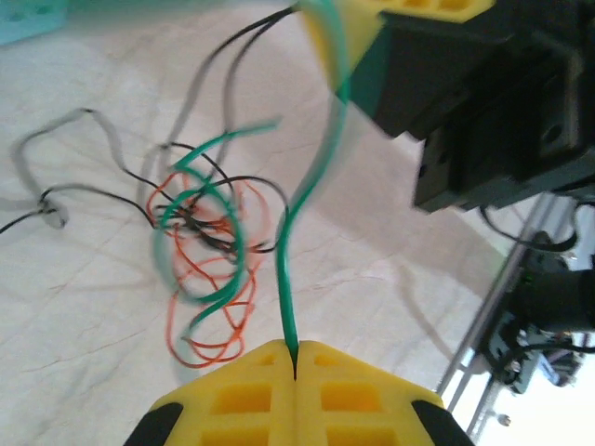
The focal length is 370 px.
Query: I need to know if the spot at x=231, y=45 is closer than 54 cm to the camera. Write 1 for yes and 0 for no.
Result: 1
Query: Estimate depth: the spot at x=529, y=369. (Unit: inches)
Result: Close to 14.5 in.
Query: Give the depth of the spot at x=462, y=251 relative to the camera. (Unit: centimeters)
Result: Maybe 37.7 cm.
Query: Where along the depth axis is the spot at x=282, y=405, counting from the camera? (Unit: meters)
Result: Somewhere near 0.062 m.
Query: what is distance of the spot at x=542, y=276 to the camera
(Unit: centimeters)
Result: It's 37.8 cm away.
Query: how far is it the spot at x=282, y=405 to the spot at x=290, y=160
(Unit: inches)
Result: The distance is about 9.8 in.
